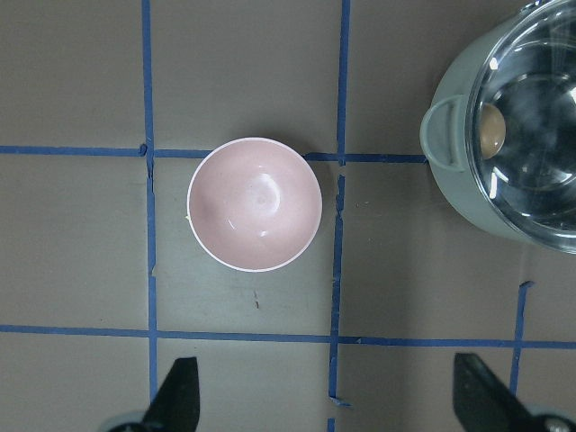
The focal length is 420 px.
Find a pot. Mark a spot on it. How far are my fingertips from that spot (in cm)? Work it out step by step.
Where the fingertips would meet: pixel (322, 366), depth ≈ 16.0 cm
Pot: pixel (448, 172), depth ≈ 43.4 cm
Ahead = object depth - fingertip depth = 43.4 - 16.0 = 27.4 cm
Right of the fingertips ≈ 15.2 cm
Down from the fingertips ≈ -10.3 cm
Total distance = sqrt(ahead^2 + right^2 + down^2) = sqrt(27.4^2 + 15.2^2 + (-10.3)^2) = 33.0 cm
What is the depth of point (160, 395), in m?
0.120
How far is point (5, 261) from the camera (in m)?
0.535
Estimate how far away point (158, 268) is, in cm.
53.3
